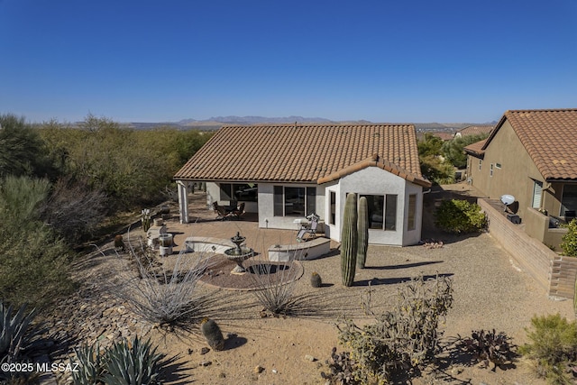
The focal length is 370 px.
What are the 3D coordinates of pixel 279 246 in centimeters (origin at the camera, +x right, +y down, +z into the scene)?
(-39, 223, 1530)

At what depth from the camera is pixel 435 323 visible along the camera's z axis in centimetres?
754

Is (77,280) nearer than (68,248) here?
Yes

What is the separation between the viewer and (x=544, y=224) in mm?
14312

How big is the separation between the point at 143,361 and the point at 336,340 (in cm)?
441

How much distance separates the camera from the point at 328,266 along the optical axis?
14.6 metres

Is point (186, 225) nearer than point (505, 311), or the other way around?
point (505, 311)

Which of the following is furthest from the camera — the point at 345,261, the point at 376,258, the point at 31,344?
the point at 376,258

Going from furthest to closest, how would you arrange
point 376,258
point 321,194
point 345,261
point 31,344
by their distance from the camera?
point 321,194, point 376,258, point 345,261, point 31,344

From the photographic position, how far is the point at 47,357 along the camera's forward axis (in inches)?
354

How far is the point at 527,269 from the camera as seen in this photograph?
13.3 metres

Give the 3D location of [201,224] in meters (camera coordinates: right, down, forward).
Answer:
(-4.93, 1.84, 21.03)

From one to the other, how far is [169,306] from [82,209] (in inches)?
505

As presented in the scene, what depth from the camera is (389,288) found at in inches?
484

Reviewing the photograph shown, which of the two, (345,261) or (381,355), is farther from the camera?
(345,261)

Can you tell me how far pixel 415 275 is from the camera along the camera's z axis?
534 inches

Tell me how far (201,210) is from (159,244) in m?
7.83

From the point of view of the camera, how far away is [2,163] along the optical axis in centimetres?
2033

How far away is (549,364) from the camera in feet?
24.5

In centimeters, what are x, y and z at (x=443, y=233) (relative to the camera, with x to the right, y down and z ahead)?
(794, 213, 1905)

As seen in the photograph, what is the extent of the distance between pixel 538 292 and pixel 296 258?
27.5ft

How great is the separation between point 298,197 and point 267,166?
269cm

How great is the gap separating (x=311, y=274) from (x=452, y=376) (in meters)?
6.19
